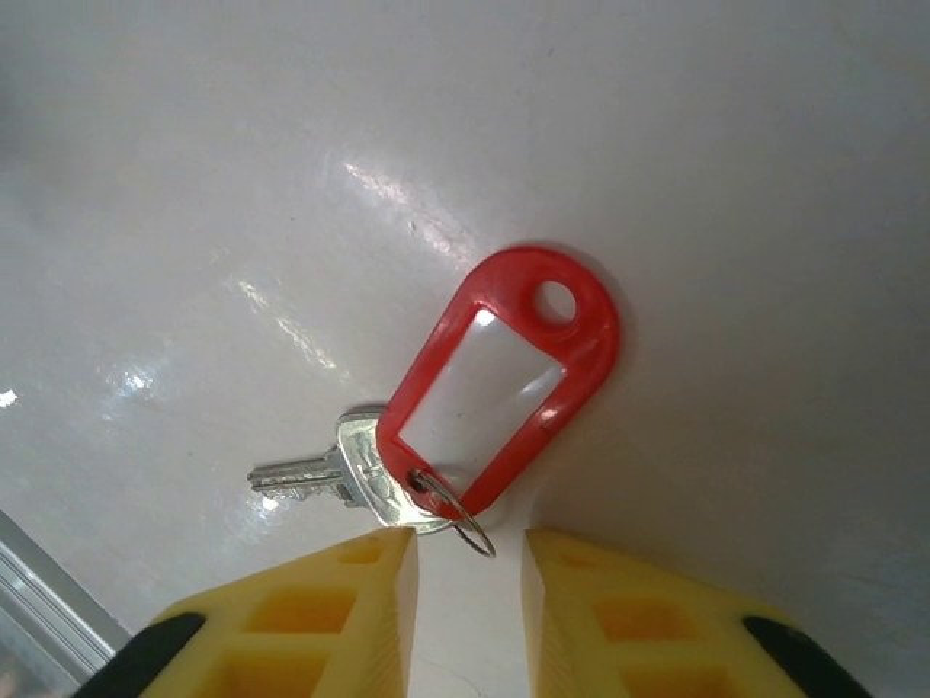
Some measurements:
**Moving the red tag seen at (x=502, y=287) only sideways to close the gap with the silver key seen at (x=350, y=471), does it go left or right?
1: right
2: left**
2: left

**If objects in the photo were listed from top to bottom, which of the silver key seen at (x=350, y=471) or the red tag seen at (x=502, y=287) would come later?
1: the silver key
2: the red tag**
1: the silver key

**Moving the red tag seen at (x=502, y=287) and the silver key seen at (x=350, y=471) only sideways so that one eclipses the other as seen from the camera, which does the eclipsing, the silver key seen at (x=350, y=471) or the red tag seen at (x=502, y=287)?
1: the silver key
2: the red tag**
2: the red tag

**From the camera's view, which side of the silver key seen at (x=350, y=471) should you push, right or left, to slide it away from the red tag seen at (x=502, y=287)?
1: left
2: right**
2: right

